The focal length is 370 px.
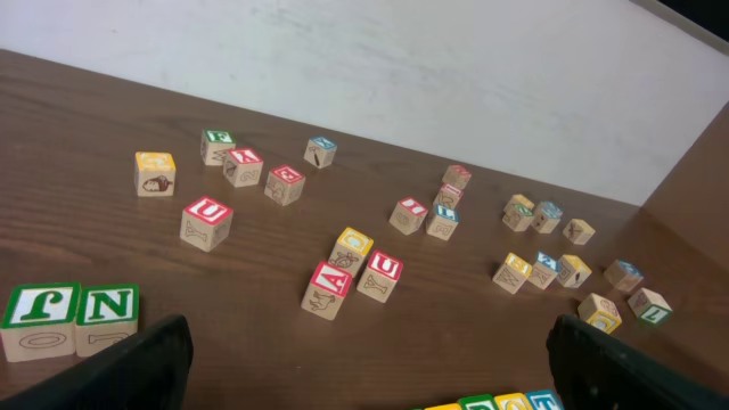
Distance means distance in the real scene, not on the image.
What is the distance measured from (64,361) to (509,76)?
69.5 cm

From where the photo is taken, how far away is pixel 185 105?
51.7cm

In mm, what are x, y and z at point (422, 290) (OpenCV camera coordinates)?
(56, 86, 375)

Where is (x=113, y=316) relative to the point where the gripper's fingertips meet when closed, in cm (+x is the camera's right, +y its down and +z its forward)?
(-14.5, 3.0, 11.6)

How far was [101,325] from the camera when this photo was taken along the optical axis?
0.207 meters

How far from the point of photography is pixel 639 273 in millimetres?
524

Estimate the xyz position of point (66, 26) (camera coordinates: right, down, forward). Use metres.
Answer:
(-0.384, -0.229, 0.469)

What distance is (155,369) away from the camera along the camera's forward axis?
0.265ft

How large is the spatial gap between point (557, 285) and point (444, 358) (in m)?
0.247

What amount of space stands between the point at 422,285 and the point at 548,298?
178 mm

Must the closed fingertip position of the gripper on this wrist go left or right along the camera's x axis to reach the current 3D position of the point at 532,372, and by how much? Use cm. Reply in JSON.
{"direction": "right", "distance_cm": 15.3}

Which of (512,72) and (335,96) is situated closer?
(335,96)

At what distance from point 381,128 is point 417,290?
359mm

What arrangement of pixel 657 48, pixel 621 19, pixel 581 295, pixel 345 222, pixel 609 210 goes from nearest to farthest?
pixel 345 222 → pixel 581 295 → pixel 621 19 → pixel 657 48 → pixel 609 210

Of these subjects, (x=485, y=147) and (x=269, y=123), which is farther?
(x=485, y=147)

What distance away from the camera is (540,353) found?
0.363m

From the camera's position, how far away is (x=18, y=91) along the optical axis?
0.405 metres

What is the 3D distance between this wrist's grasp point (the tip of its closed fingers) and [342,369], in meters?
0.198

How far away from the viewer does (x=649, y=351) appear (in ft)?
1.424

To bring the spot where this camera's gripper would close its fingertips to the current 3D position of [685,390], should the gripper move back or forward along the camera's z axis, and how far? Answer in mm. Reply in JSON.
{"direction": "back", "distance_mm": 36}

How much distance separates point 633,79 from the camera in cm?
72.2

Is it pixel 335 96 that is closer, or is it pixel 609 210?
pixel 335 96

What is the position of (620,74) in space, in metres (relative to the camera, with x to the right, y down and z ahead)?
(0.489, -0.253, 0.707)

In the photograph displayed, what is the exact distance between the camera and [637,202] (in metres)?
0.945

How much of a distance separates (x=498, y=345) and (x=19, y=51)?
672 mm

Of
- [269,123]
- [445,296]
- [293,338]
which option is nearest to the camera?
[293,338]

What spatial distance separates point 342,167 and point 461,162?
302mm
